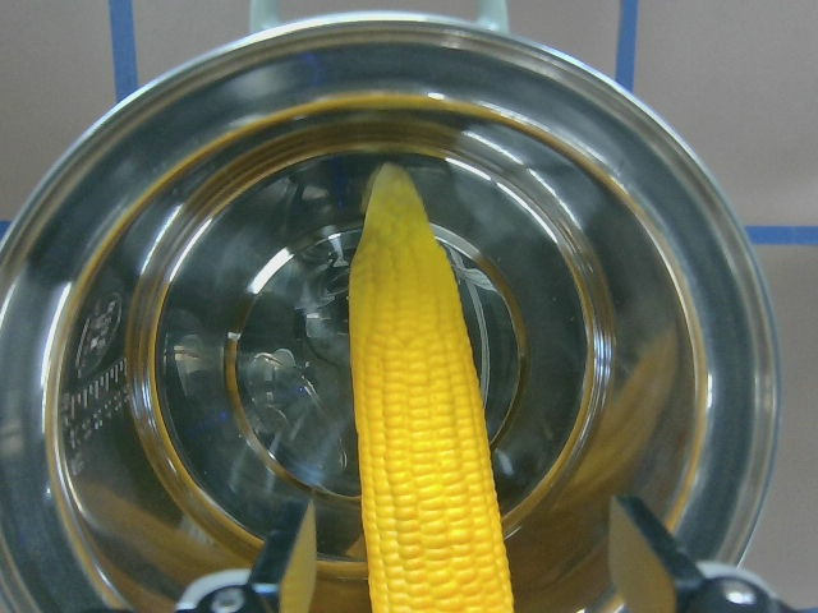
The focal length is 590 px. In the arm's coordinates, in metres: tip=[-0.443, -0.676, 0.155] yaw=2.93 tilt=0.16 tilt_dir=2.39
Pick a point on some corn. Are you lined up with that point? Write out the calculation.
Corn: pixel (416, 385)
Spot straight below the gripper: (431, 455)
Gap right in the image ≈ -0.004 m
Gap up in the image ≈ 0.023 m
Image right, in the arm's axes = (cos(yaw), sin(yaw)) = (cos(2.93), sin(2.93)) = (-0.978, 0.210)
Image up, in the arm's axes = (-sin(yaw), cos(yaw)) = (-0.210, -0.978)
Move = gap right · image right + gap up · image up = -0.004 · (-0.978, 0.210) + 0.023 · (-0.210, -0.978) = (-0.001, -0.023) m
New position = tip + move = (-0.443, -0.676) + (-0.001, -0.023) = (-0.444, -0.699) m
Distance to move = √((-0.001)² + (-0.023)²) = 0.023 m
Lined up (within 0.02 m)? 0.023 ≥ 0.02, so no
